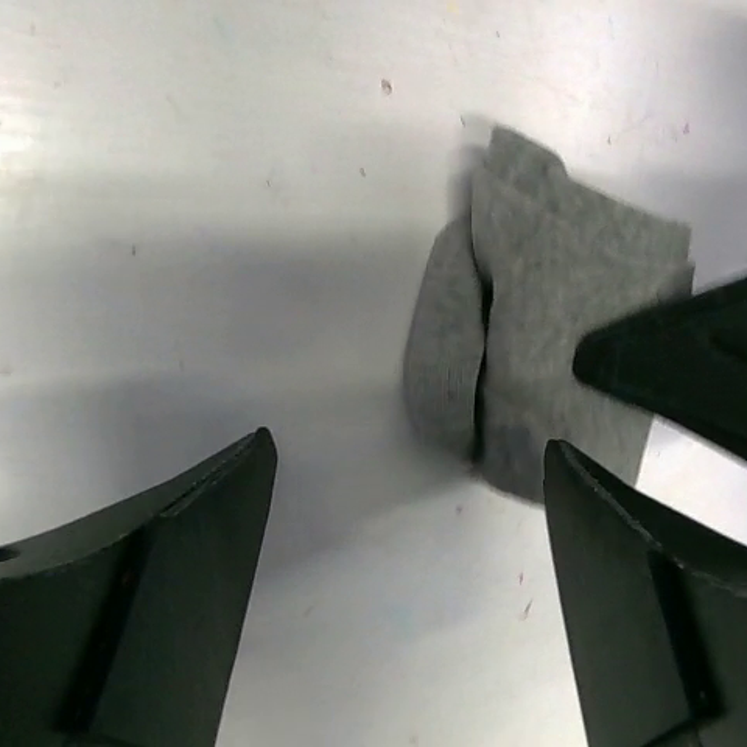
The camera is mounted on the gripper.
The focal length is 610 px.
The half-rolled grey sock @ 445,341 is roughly 2 cm across.
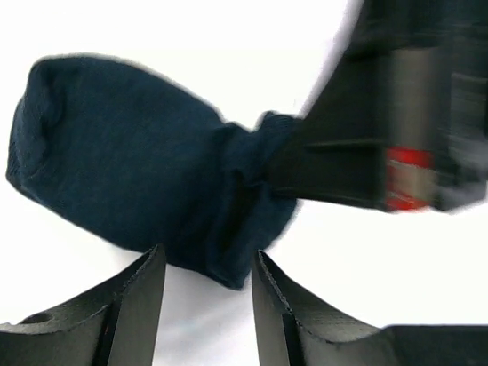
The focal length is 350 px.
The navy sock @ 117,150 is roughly 8 cm across.
